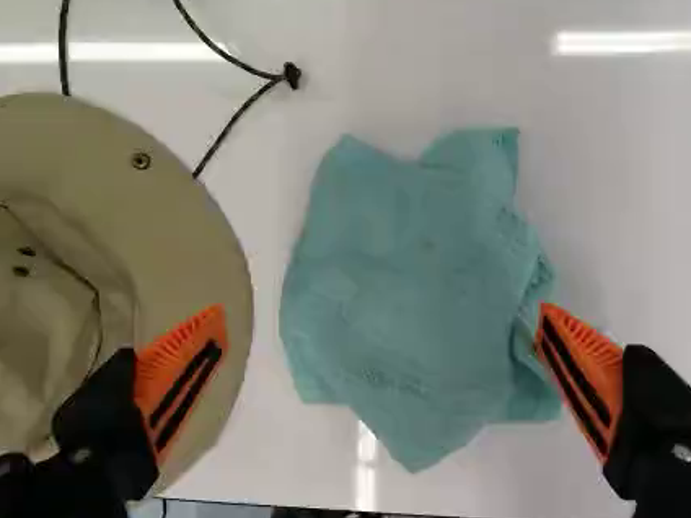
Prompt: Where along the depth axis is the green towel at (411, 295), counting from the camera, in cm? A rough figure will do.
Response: 24 centimetres

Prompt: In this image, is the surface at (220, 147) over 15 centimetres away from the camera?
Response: Yep

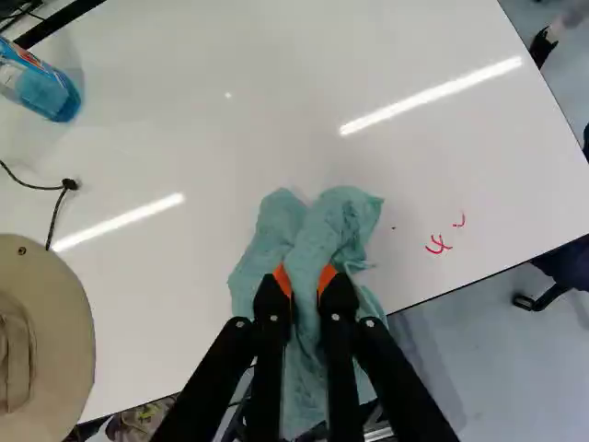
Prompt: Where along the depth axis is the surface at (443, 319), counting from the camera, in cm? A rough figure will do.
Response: 99 centimetres

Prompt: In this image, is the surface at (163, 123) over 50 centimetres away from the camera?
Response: Nope

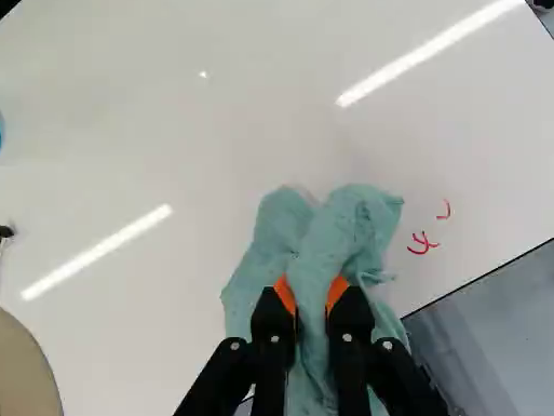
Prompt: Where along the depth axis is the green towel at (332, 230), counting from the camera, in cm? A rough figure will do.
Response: 14 centimetres

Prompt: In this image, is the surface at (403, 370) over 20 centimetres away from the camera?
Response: Nope

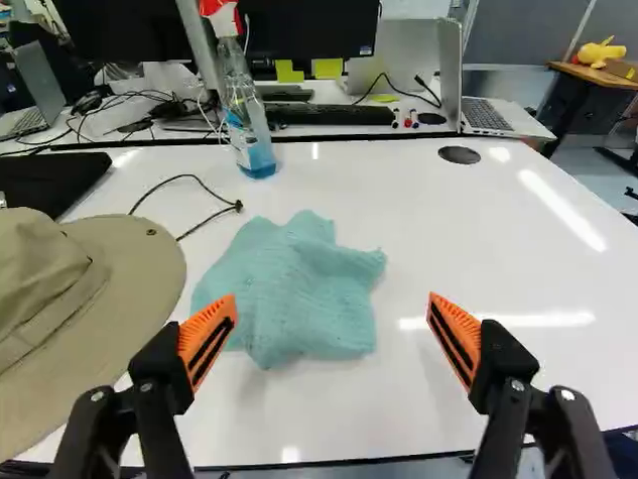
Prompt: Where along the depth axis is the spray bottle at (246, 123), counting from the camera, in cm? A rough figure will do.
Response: 40 centimetres

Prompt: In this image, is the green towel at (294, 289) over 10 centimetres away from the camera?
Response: Yep

